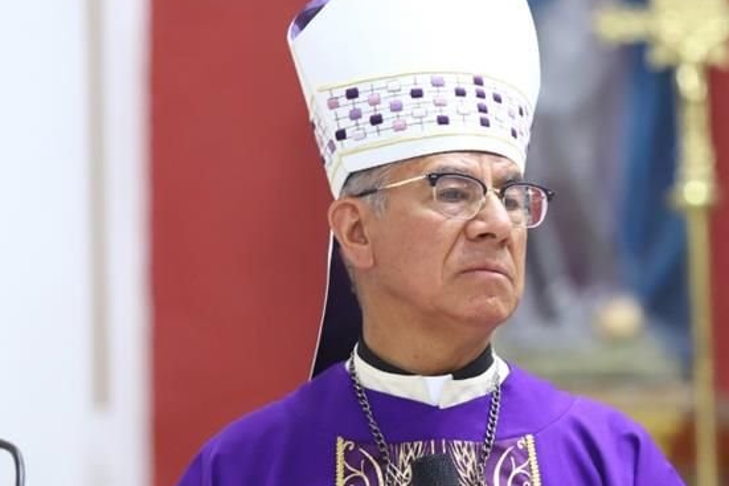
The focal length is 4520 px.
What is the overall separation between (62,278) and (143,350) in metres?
0.60

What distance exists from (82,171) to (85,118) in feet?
0.53

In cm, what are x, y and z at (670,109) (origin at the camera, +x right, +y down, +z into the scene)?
(87, -38, 1289)

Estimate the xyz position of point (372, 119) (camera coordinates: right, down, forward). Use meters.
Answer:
(0.01, -0.19, 6.80)

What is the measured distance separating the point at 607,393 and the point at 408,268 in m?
5.92

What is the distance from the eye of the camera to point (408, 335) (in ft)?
22.2

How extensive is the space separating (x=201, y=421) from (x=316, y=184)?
0.78 m

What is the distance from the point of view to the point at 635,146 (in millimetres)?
12894

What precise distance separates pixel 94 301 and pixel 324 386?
6.32 metres

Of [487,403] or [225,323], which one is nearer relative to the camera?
[487,403]

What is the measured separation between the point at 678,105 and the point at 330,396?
5.97m

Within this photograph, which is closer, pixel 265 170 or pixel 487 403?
pixel 487 403

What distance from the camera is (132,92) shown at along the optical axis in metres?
13.5

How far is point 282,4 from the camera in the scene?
13.3 m

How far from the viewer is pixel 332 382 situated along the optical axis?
6.96 m

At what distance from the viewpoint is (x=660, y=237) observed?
1296 centimetres

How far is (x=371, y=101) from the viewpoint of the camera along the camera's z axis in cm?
686

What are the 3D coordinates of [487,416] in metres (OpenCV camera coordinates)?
(0.18, 0.26, 6.79)

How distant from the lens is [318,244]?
1330 cm

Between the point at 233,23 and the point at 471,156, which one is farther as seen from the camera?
the point at 233,23

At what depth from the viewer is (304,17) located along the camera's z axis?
7299mm
